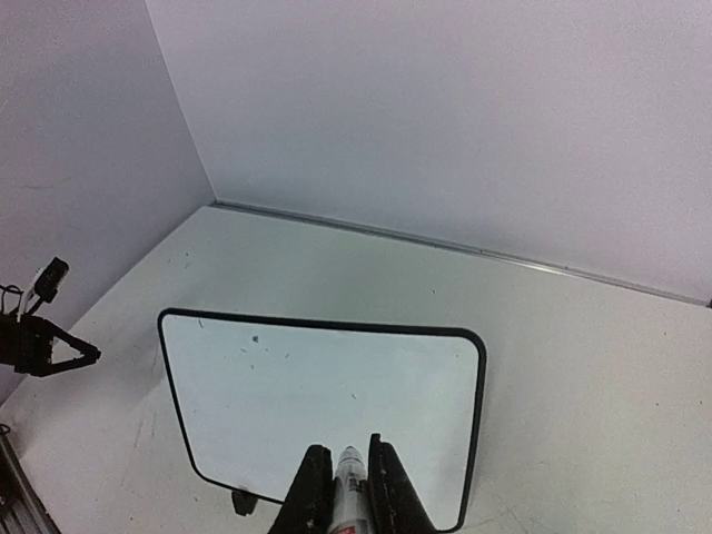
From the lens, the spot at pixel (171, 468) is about 41.1 centimetres away.
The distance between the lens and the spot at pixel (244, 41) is 60.5 centimetres.
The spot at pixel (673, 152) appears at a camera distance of 36.3 centimetres.
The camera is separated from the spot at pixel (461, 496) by 28.3 centimetres.
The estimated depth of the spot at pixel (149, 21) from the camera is 66.6 centimetres.
